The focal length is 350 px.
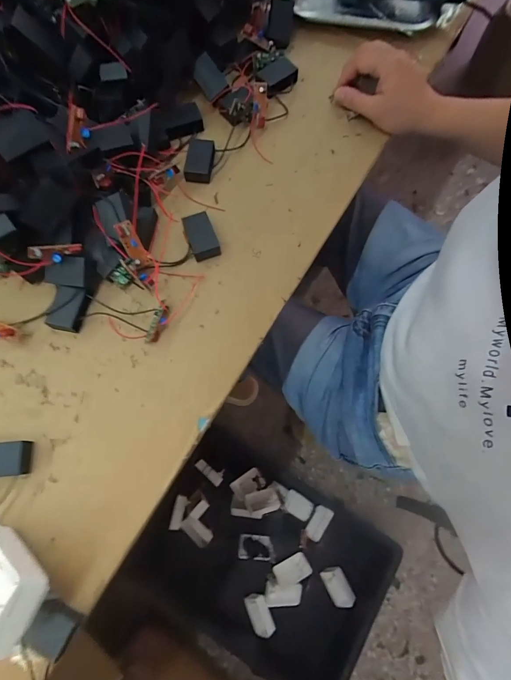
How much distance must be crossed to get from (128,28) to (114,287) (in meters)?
0.273

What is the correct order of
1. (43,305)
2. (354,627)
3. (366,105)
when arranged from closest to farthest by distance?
1. (43,305)
2. (366,105)
3. (354,627)

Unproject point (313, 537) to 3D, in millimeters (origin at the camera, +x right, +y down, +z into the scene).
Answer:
(161, 554, 982)

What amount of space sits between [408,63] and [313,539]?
3.426 ft

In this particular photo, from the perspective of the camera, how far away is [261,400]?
1.070 m

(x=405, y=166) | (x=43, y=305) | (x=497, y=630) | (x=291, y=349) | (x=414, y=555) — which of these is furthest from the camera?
(x=405, y=166)

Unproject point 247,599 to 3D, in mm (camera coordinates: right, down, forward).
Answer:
(-23, 693, 932)

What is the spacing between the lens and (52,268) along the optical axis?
350 mm

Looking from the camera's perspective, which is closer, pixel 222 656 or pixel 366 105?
pixel 366 105

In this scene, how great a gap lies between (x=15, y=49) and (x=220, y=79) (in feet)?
0.710

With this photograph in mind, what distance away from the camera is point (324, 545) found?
984 mm

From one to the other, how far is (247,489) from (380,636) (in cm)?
53.6

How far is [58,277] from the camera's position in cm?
35.0

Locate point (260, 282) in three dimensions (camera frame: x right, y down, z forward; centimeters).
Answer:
(0.5, -6.0, 37.1)

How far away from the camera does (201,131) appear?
0.426 metres

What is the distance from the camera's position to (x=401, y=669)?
3.044 feet

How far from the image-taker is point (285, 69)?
1.440 feet

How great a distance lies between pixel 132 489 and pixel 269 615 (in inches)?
33.57

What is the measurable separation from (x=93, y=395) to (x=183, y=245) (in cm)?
18.2

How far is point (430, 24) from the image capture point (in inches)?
18.89

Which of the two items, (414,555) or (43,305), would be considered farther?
(414,555)

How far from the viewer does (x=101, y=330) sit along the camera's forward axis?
1.154 feet
